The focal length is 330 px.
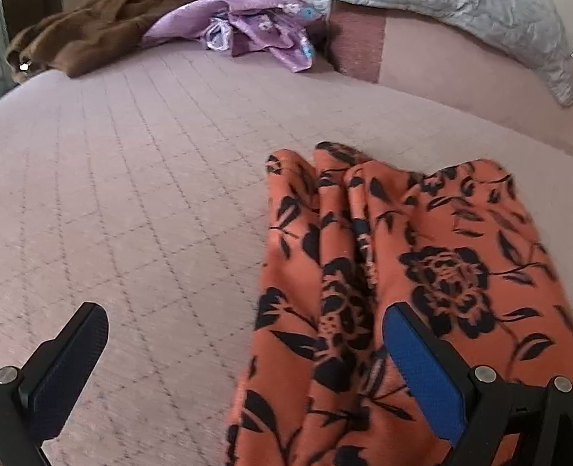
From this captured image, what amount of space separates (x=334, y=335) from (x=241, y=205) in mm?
141

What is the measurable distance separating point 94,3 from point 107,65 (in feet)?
0.648

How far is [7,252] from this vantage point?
0.178 m

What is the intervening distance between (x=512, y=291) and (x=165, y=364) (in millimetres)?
207

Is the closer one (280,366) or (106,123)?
(280,366)

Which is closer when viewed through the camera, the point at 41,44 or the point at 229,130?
the point at 229,130

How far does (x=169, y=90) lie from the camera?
38.4 centimetres

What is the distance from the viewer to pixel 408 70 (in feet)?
1.745

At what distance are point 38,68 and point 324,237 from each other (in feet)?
2.014

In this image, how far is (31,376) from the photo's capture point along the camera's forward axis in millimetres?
57

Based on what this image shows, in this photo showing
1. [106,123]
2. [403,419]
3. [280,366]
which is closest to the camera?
[403,419]

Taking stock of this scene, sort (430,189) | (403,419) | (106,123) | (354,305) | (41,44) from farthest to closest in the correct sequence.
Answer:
1. (41,44)
2. (106,123)
3. (430,189)
4. (354,305)
5. (403,419)

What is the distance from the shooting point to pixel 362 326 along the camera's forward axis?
16.4 cm

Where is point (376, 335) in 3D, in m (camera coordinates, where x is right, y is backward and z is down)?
(0.047, -0.159, 0.053)

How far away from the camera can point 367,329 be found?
0.164m

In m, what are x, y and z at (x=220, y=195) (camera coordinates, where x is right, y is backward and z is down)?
(-0.053, -0.257, -0.030)

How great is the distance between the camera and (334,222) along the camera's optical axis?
195 millimetres

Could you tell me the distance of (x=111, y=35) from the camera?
1.345 feet

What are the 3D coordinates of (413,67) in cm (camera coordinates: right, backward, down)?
(25.0, -52.7, -30.3)

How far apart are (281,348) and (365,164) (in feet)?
0.510

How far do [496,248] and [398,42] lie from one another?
1.565 feet

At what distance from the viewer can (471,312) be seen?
6.17 inches

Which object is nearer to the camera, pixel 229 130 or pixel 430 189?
pixel 430 189
